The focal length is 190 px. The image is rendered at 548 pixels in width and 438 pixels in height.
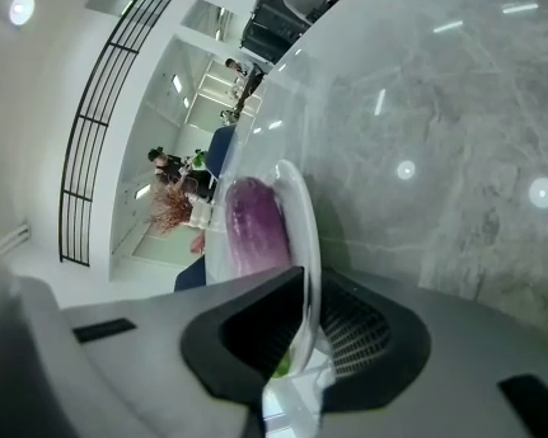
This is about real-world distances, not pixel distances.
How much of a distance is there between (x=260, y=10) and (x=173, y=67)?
2.838m

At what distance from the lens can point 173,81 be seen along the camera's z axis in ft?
12.040

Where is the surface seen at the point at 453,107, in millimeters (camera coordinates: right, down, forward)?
(78, -46, 52)

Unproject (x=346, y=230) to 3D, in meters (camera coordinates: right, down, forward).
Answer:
(0.043, 0.008, 0.111)

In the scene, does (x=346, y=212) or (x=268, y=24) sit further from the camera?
(x=268, y=24)

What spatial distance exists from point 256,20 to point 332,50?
3034 mm

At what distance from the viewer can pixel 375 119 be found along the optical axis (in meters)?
0.097

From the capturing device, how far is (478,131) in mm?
43

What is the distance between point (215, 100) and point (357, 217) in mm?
6146

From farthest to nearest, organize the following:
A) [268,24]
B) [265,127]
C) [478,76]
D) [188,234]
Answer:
[188,234] → [268,24] → [265,127] → [478,76]

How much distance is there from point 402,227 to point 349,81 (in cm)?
13.0

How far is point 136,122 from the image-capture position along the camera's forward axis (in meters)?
3.027

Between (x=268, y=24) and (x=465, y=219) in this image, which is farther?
(x=268, y=24)

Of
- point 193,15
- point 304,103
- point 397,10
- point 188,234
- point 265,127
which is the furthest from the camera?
point 188,234

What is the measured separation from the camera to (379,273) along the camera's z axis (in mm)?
85

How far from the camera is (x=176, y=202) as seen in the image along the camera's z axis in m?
0.738

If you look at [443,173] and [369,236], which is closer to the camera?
[443,173]

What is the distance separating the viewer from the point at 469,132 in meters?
0.047

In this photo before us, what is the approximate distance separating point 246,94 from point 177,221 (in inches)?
89.76

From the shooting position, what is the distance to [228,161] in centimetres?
74.7

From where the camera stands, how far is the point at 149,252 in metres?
5.151

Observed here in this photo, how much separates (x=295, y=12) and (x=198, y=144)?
516.6 centimetres

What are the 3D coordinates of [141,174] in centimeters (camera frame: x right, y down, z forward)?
(-338.7, -96.9, 447.3)
